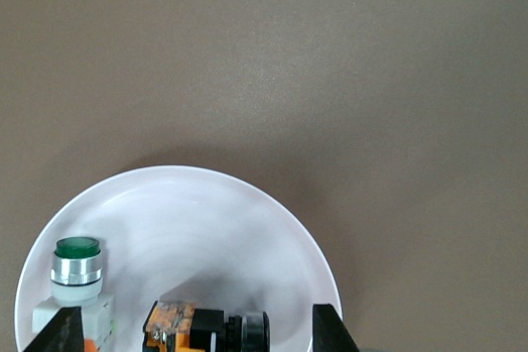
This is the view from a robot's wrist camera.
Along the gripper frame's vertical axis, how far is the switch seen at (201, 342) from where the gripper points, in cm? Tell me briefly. It's 3.4cm down.
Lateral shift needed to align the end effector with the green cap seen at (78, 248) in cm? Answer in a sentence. The TCP must translate sideways to align with the green cap seen at (78, 248), by 6.8cm left.
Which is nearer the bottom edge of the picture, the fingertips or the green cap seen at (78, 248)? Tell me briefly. The fingertips are closer to the bottom edge than the green cap seen at (78, 248).
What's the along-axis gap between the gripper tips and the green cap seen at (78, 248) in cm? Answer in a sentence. Looking down the gripper's axis, the fingertips are behind the green cap seen at (78, 248) by 5.0cm.
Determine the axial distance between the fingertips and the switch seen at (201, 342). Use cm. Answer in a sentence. Along where the gripper points, the separation between its tips and the switch seen at (201, 342) is 3.4cm.
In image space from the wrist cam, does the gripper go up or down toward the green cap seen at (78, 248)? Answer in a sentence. In the wrist camera image, pointing straight at the green cap seen at (78, 248) requires the gripper to move up.
